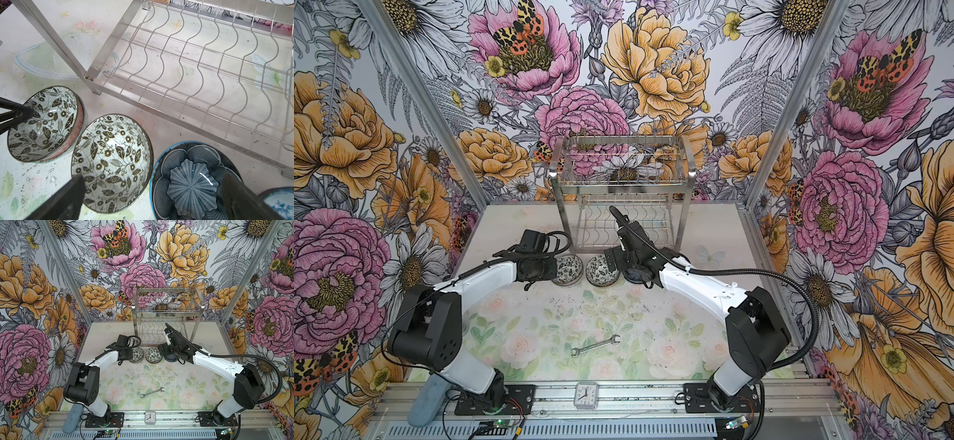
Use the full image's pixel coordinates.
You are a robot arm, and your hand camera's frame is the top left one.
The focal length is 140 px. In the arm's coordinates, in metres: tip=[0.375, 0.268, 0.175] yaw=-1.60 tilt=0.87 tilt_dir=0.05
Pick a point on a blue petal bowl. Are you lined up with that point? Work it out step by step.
Blue petal bowl: pixel (193, 184)
Spot straight below the gripper: (158, 173)
Offset right in the image ~ 0.053 m
Offset up in the image ~ -0.016 m
Image right, in the arm's axes = (cos(yaw), sin(yaw)) = (cos(-1.60), sin(-1.60)) = (-0.029, -1.000)
Image up, in the arm's axes = (-sin(yaw), cos(yaw)) = (1.000, -0.029)
Move = offset right * image right + offset up * image up = 0.053 * (-0.029, -1.000) + (-0.016) * (1.000, -0.029) = (-0.018, -0.053) m
Target = tip + move = (0.375, 0.268) + (-0.018, -0.053) = (0.357, 0.215) m
Distance to move = sqrt((-0.018)**2 + (-0.053)**2) = 0.056 m
Lined up (within 0.02 m)? 0.056 >= 0.02, so no
